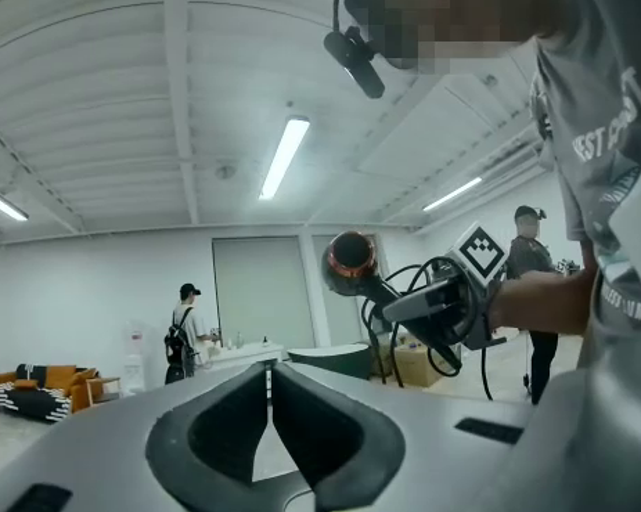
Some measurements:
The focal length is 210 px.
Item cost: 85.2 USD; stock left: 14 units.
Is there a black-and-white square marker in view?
Yes, there is a black-and-white square marker on the device at the right.
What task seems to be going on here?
Someone seems to be using a hand-held gripper to hold or move a hair dryer.
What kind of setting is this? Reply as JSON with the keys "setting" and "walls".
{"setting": "indoor room", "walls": "white"}
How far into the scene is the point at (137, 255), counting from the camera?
Estimated at 2.30 metres.
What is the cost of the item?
85.2 USD
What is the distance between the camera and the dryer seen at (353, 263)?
Maybe 0.28 metres.
